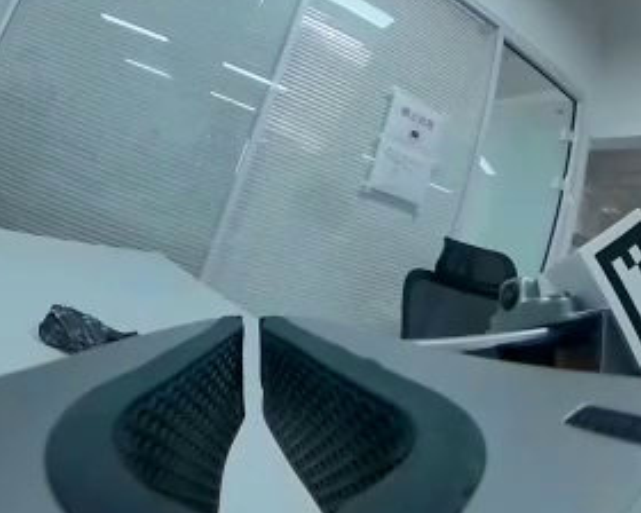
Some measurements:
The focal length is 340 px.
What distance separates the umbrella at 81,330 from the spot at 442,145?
about 159.0 centimetres
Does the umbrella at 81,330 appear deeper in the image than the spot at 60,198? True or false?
false
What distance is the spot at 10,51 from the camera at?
about 74.7 centimetres
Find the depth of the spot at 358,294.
about 157.2 centimetres
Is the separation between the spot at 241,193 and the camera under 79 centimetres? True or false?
false
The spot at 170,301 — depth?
about 81.0 centimetres
